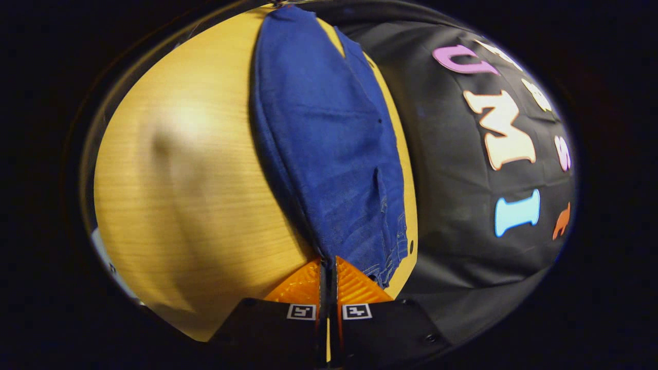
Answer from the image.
(1) Pixel (x=446, y=197) vs pixel (x=424, y=274): is the first one farther from the camera? Return a boolean.
Solution: false
(2) Estimate depth: pixel (x=421, y=98). Measure in centimeters.
Solution: 53.1 cm
(3) Pixel (x=264, y=136) or pixel (x=440, y=219), farther from camera?
Solution: pixel (x=440, y=219)
(4) Could you estimate how far pixel (x=427, y=159) is from the camera, in centimeters?
Solution: 57.2 cm
(5) In the actual world, pixel (x=421, y=98) is how far from pixel (x=440, y=219), in centimeters?
Solution: 58.9 cm
(6) What's the camera depth reading for pixel (x=439, y=160), in centimeters?
Solution: 53.6 cm
(7) How far apart, point to point, are pixel (x=264, y=136) and pixel (x=439, y=160), in centimeters?
Solution: 64.9 cm
